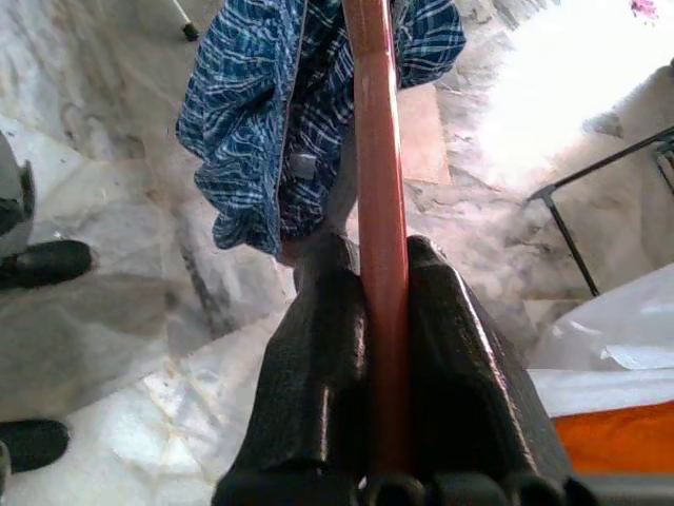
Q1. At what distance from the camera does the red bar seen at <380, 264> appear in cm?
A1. 7.2 cm

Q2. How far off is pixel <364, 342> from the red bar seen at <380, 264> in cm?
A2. 1.4 cm

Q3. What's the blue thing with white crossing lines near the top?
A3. It's a crumpled piece of plaid cloth, possibly a garment.

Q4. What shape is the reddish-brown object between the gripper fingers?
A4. It's a long, straight, narrow bar.

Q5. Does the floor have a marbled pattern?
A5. Yes, the floor has a marbled, veined look.

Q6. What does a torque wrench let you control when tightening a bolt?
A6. The tightening torque

